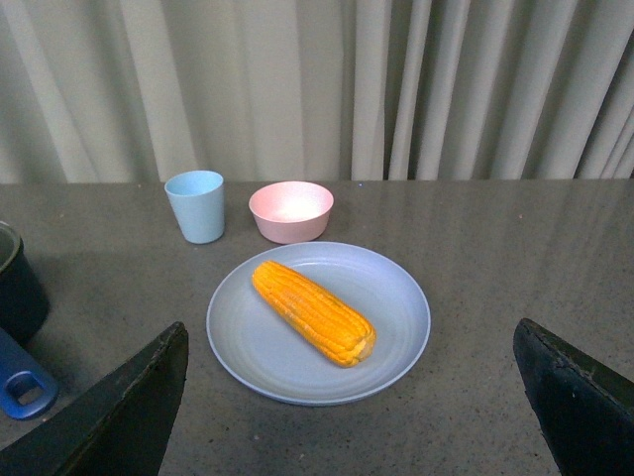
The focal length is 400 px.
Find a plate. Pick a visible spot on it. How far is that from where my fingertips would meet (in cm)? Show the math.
Where the fingertips would meet: pixel (348, 331), depth: about 10.0 cm
Plate: pixel (256, 346), depth: about 38.3 cm
Ahead = object depth - fingertip depth = 38.3 - 10.0 = 28.3 cm
Right of the fingertips: about -6.7 cm
Down from the fingertips: about 7.8 cm
Distance = sqrt(ahead^2 + right^2 + down^2) = sqrt(28.3^2 + (-6.7)^2 + 7.8^2) = 30.1 cm
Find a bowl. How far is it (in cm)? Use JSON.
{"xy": [291, 210], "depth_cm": 60.5}
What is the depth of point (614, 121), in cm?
63.5
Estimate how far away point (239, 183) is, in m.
0.70
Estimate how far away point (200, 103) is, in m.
0.65
